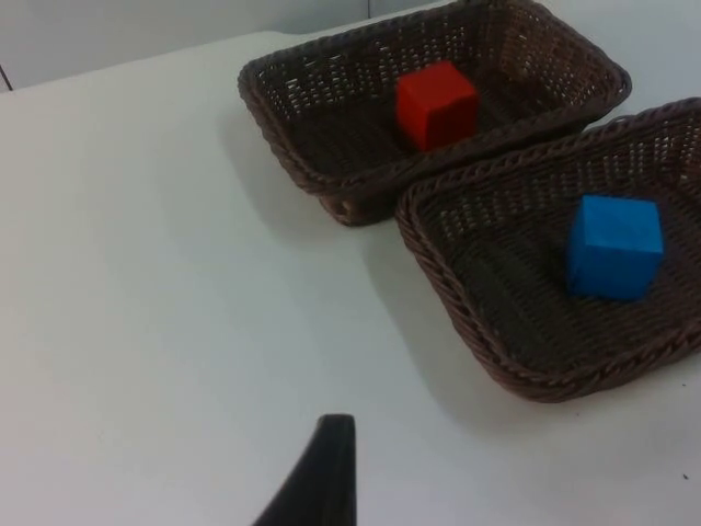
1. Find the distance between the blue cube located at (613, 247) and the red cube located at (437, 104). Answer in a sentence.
The estimated distance from the red cube located at (437, 104) to the blue cube located at (613, 247) is 18.5 cm.
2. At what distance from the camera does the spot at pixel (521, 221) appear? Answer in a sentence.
From where the picture was taken, the spot at pixel (521, 221) is about 52.2 cm away.
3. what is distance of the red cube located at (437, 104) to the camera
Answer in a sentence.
The depth of the red cube located at (437, 104) is 53.7 cm.
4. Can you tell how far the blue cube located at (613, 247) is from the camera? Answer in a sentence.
Seen from the camera, the blue cube located at (613, 247) lies at a depth of 43.7 cm.
